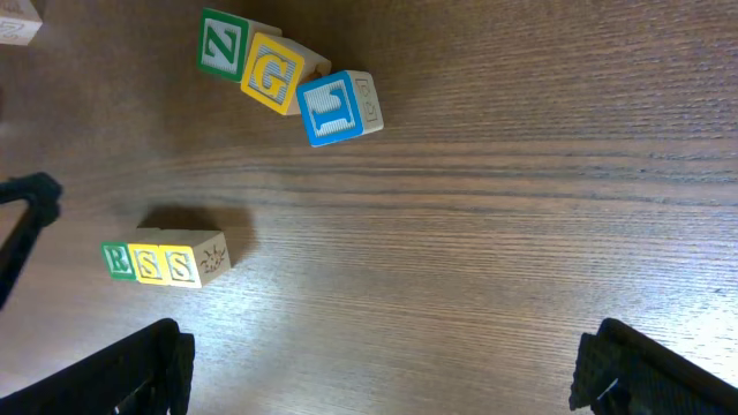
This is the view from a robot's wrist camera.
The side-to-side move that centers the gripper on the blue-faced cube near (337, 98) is 0.014 m to the left.
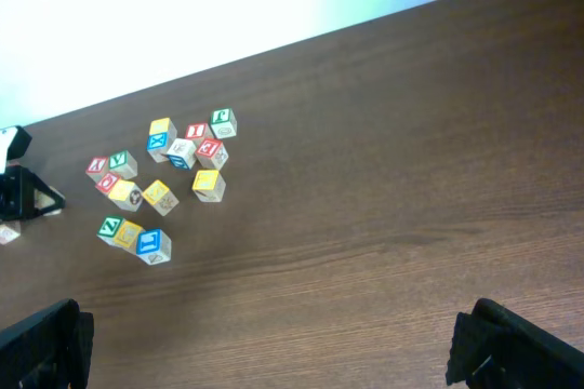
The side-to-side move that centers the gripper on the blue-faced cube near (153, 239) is 0.124 m to the left.
